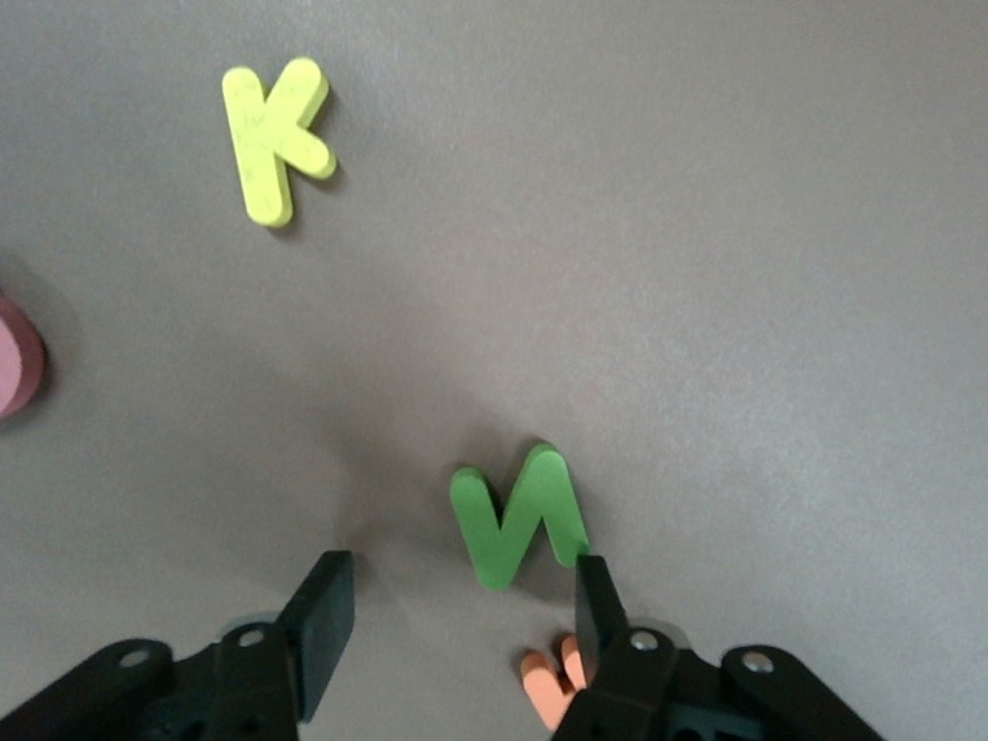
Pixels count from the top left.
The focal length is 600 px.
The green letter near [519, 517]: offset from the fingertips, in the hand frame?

1.5 cm right, 2.9 cm up and 1.4 cm back from the fingertips.

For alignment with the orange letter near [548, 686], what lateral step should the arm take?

Roughly 2.3 cm right for the orange letter near [548, 686].

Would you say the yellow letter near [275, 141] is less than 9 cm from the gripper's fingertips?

no

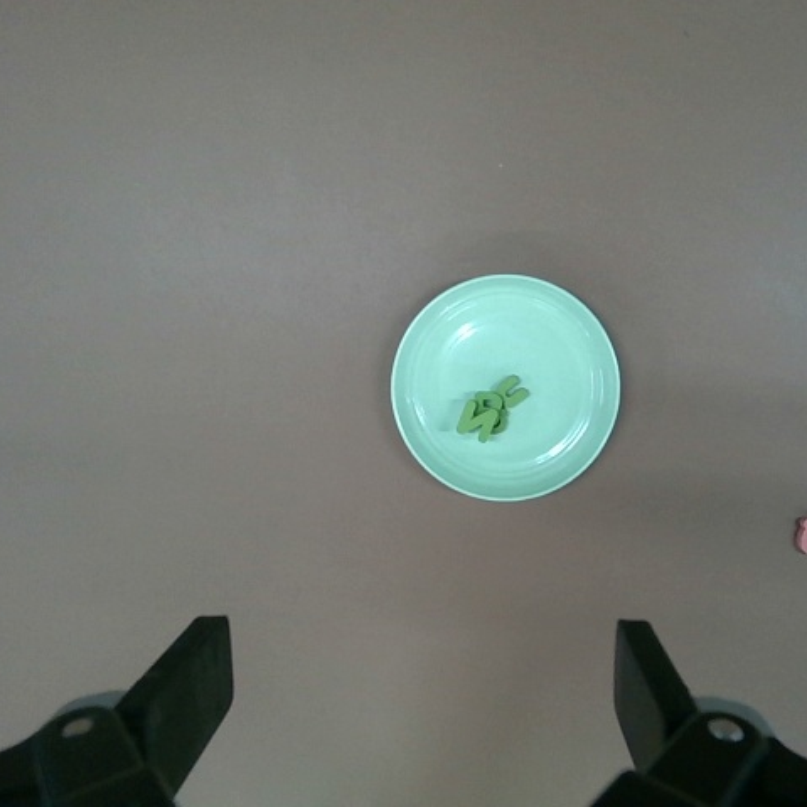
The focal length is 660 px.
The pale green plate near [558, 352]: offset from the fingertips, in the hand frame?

9.5 cm right, 7.6 cm up and 43.1 cm forward from the fingertips.

